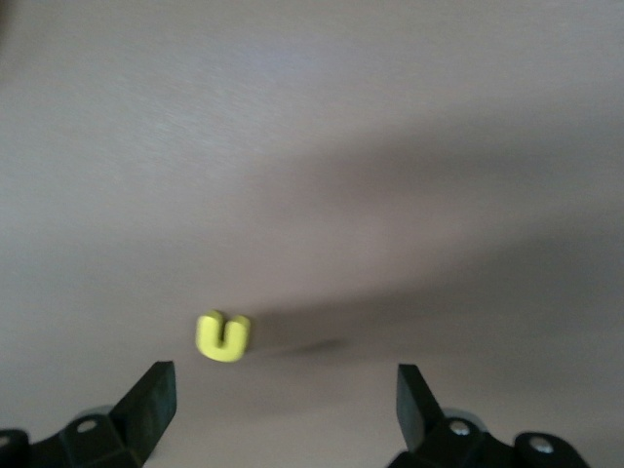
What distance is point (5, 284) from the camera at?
20.4 centimeters

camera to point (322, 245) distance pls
18.4 centimeters

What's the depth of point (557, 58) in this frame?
15.6 centimeters

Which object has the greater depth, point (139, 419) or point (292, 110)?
point (292, 110)

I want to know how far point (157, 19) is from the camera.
16.6 centimeters

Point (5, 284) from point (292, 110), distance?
18.2 centimeters

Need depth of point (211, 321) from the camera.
18.8 centimeters

